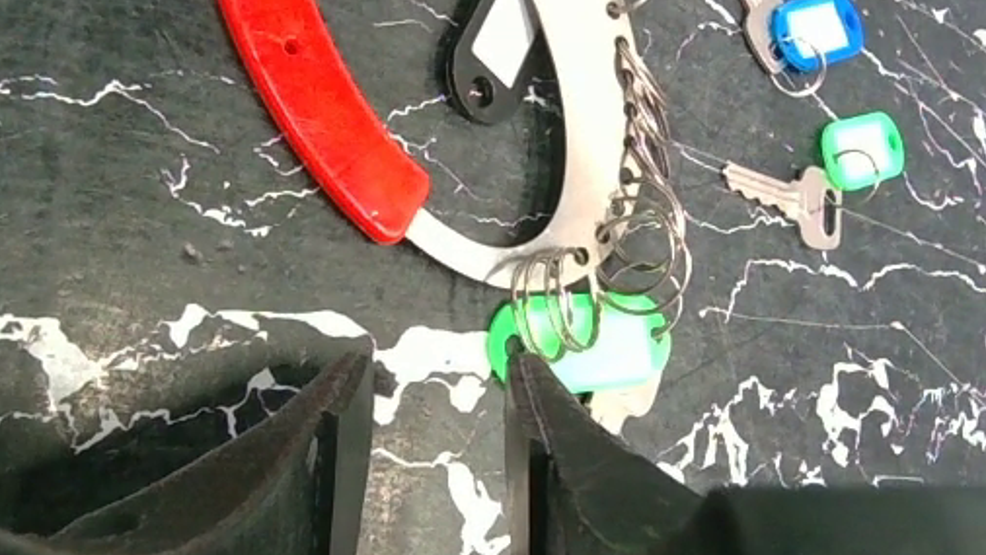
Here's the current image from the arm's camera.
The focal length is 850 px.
Coming at the red grip from the side opposite the green-tagged key at (628, 357): is that the right or left in the camera image?
[a] right
[b] left
-> [b] left
Is the red grip the wrong answer to 'which is more to the left in this image, the red grip or the green-tagged key at (628, 357)?'
[a] yes
[b] no
-> [b] no
If the photo is revealed on screen with an upward wipe, which of the green-tagged key at (628, 357) or the red grip shows up first?
[a] the red grip
[b] the green-tagged key
-> [b] the green-tagged key
Treated as a south-up map, would the green-tagged key at (628, 357) lie to the north of the red grip?
[a] yes
[b] no
-> [a] yes
